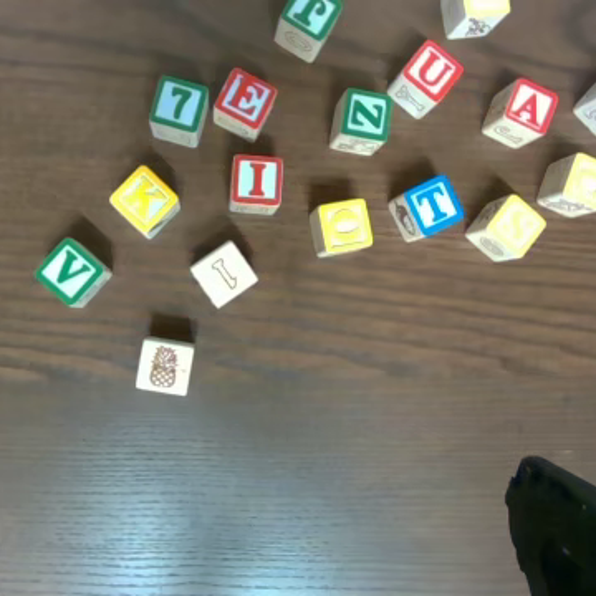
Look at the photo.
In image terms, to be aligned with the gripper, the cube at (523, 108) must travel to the left.
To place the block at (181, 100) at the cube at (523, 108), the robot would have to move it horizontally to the right in the image.
